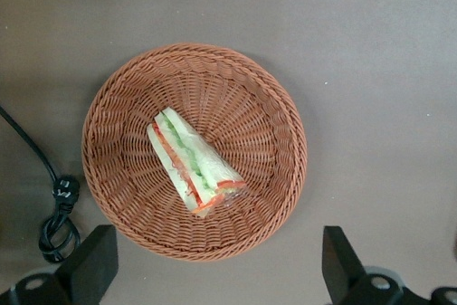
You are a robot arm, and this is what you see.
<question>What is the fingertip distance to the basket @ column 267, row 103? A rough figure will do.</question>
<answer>approx. 31 cm</answer>
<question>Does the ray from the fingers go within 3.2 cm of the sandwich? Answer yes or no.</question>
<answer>no</answer>
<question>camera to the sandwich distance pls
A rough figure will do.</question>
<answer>approx. 41 cm</answer>
